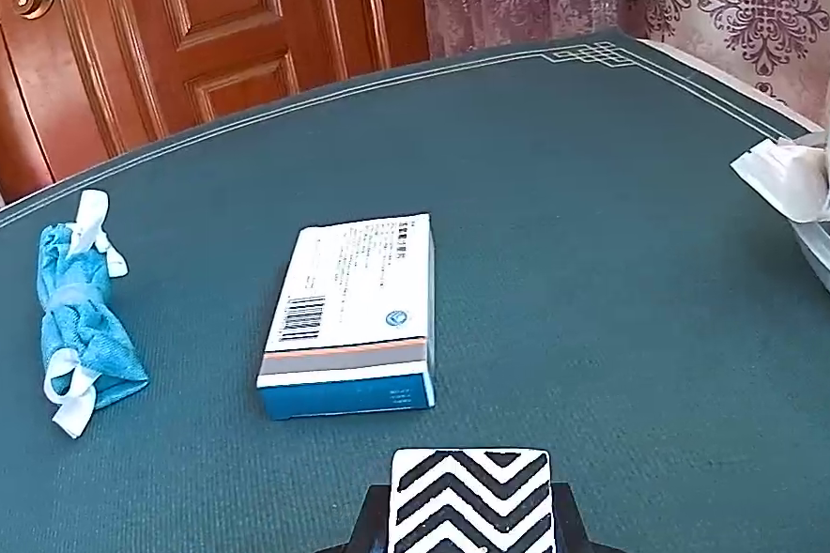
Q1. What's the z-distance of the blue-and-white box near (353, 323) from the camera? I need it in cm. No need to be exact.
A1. Roughly 22 cm from the viewpoint.

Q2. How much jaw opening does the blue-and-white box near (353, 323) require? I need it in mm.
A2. Maybe 65 mm.

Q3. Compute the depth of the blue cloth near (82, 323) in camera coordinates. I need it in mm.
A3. Estimated at 210 mm.

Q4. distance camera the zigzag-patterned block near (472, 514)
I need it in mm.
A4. 101 mm from the camera.

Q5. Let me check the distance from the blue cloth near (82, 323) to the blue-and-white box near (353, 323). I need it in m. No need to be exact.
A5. About 0.12 m apart.

